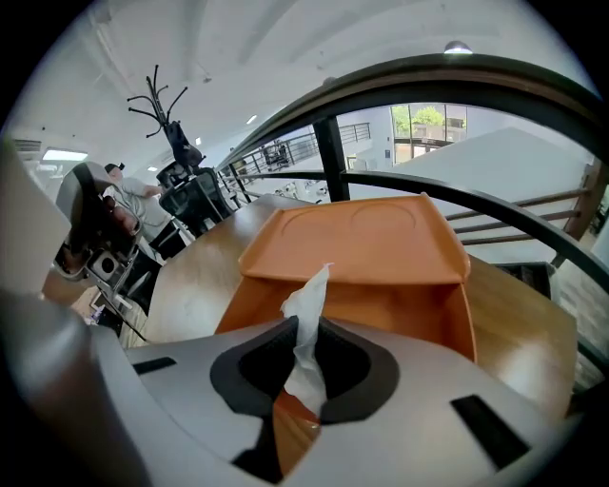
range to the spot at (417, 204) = 168 mm
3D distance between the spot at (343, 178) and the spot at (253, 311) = 409 mm
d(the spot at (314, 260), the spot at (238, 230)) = 387 mm
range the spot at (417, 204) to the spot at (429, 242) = 76 mm
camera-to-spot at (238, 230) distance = 453 mm
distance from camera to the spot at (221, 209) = 1176 mm
